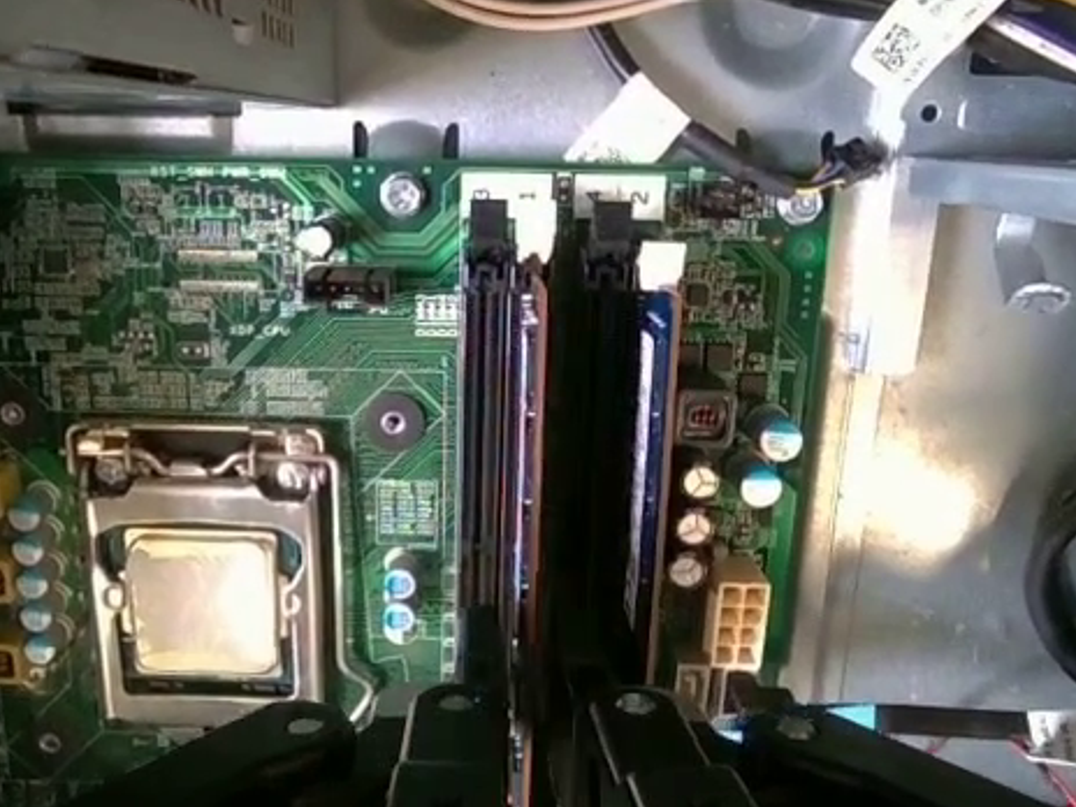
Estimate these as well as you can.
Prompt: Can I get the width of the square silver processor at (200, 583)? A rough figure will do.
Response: Roughly 3 cm.

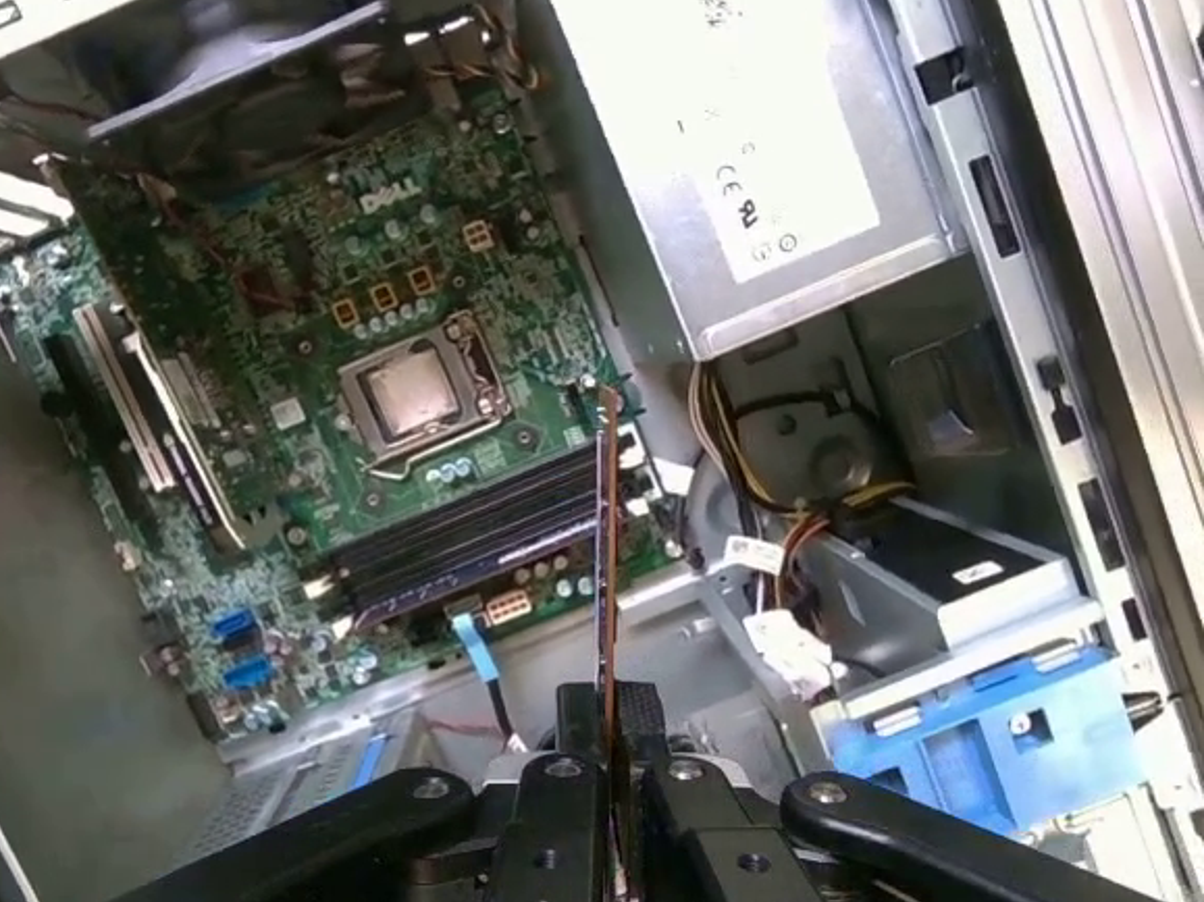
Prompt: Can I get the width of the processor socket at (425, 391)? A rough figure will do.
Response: Roughly 7 cm.

